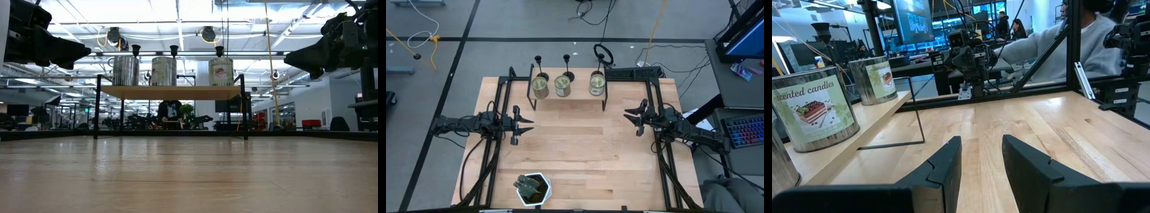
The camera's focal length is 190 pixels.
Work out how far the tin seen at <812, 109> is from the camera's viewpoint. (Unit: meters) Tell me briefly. 0.209 metres, roughly.
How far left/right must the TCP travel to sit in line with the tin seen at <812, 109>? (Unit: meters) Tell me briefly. Close to 0.176 metres left.
